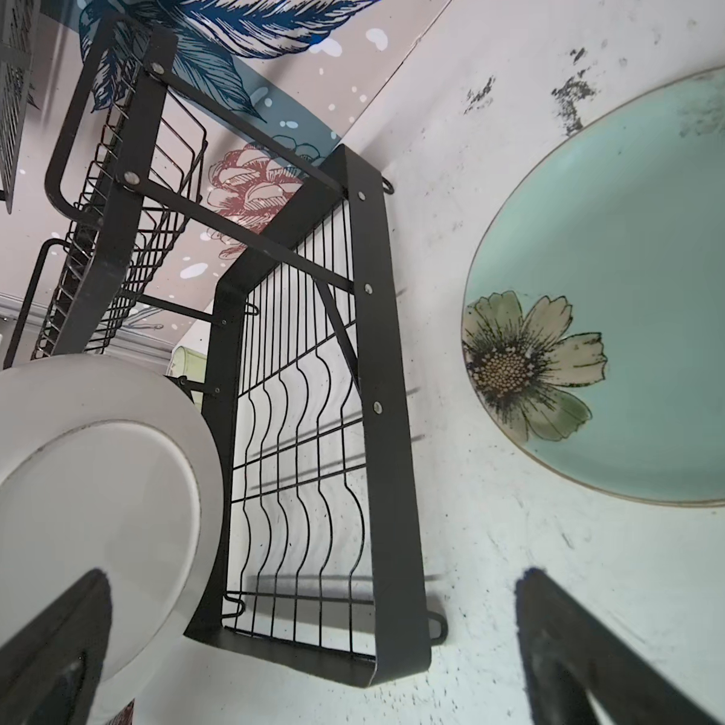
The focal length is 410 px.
> From the camera's view, does the mint floral plate located at [680, 315] sit left or right of the gripper?
right
> Direction to move the white plate located at [60, 474] so it's aligned with the gripper (right/left, image frame)?
right
> Which way across the photo must the mint floral plate located at [680, 315] be dragged so that it reaches the dish rack located at [313, 595]? Answer right or left.
left
> In this image, which way should the gripper move vertically to get farther from the mint floral plate located at [680, 315]? Answer up or down.
down
> The dish rack located at [313, 595] is staying where it is; to get the white plate located at [60, 474] there, must it go farther from the camera or closer to it?
farther
> For the mint floral plate located at [680, 315] to reach the dish rack located at [313, 595], which depth direction relative to the camera is needed: farther or closer?
farther
> Take the mint floral plate located at [680, 315] as the reference point: in the frame, is the white plate located at [60, 474] up or down from it?
down
> Looking at the picture, is the dish rack located at [313, 595] down or up from the white plate located at [60, 474]? Just say which.
down
